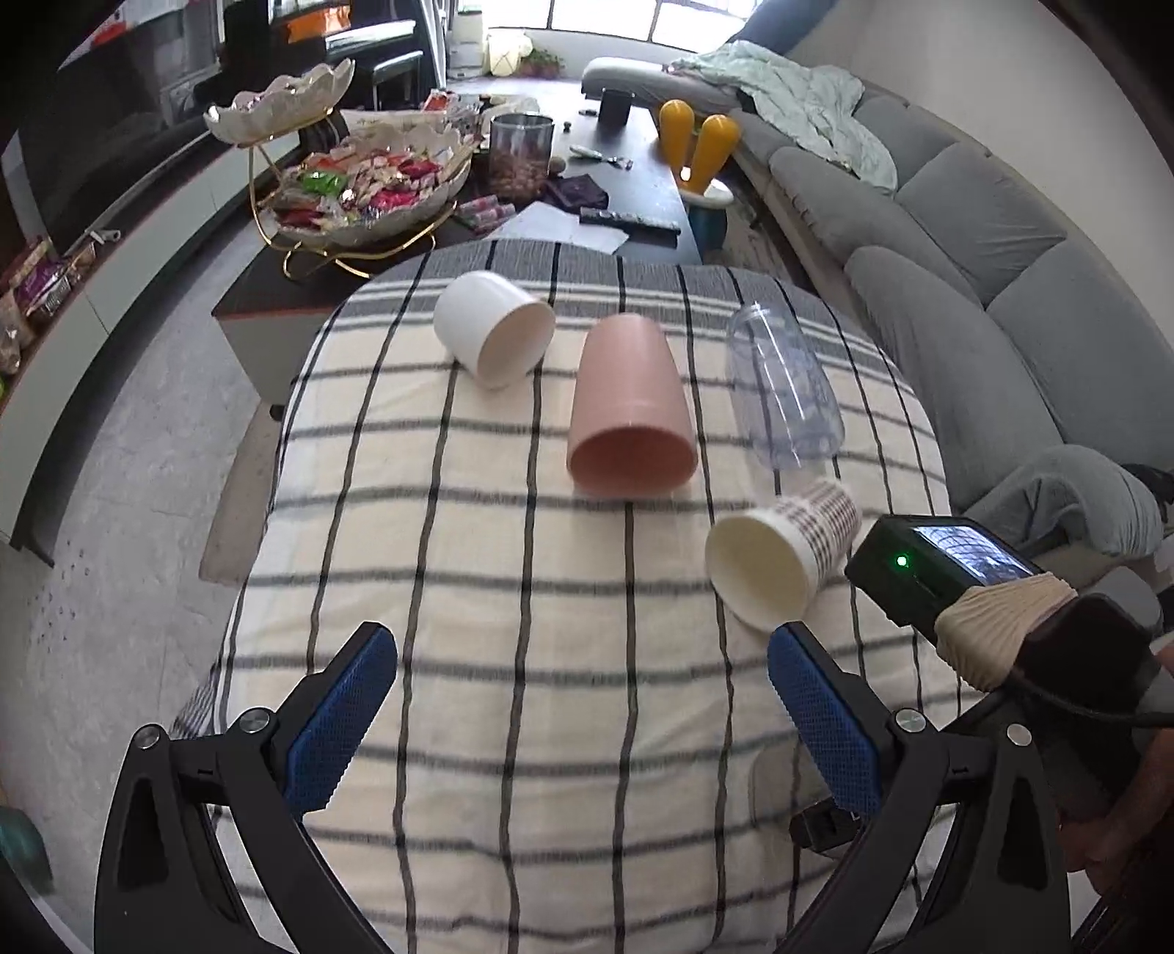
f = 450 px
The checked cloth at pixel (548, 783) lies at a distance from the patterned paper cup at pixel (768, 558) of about 169 millimeters.
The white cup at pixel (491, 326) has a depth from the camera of 258 millimeters.
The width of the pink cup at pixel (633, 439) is 65 millimeters.
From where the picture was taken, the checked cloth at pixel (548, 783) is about 203 millimeters away.
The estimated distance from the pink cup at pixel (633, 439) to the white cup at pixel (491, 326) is 112 millimeters.
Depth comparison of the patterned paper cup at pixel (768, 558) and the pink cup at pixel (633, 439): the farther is the pink cup.
